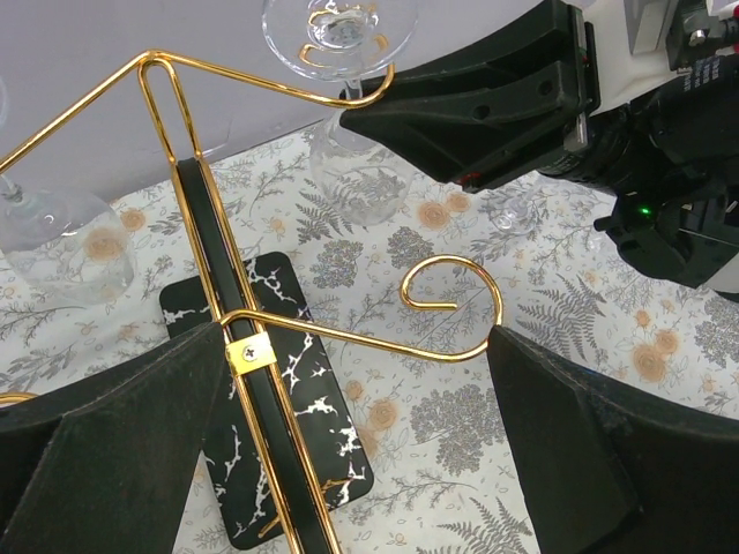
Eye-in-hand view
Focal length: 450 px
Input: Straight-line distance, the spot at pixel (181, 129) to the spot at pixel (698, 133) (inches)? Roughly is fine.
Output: Around 18 in, point to point.
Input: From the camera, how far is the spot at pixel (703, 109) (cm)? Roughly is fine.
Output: Roughly 23 cm from the viewpoint.
